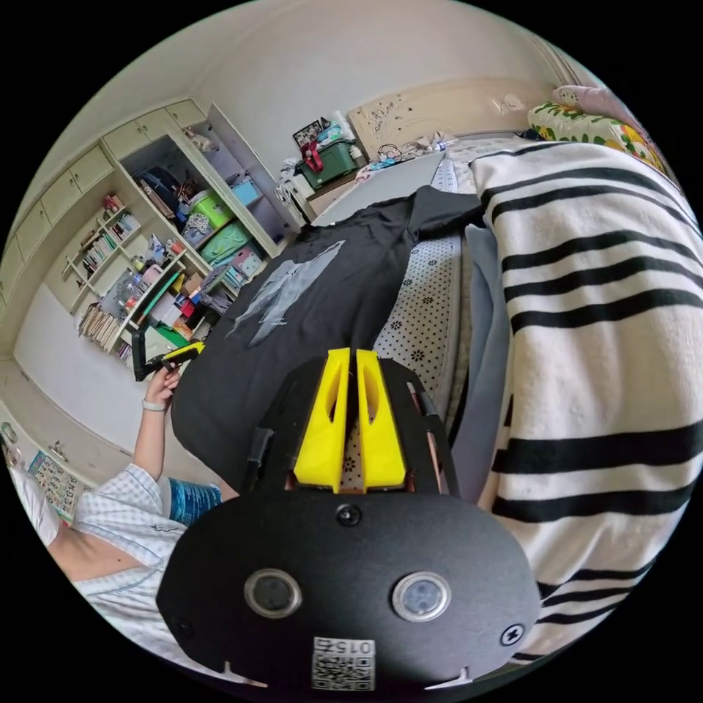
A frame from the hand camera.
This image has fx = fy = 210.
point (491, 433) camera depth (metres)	0.1
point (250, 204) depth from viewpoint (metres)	2.1
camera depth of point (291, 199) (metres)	1.7
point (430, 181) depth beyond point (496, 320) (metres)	0.3
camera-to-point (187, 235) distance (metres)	1.6
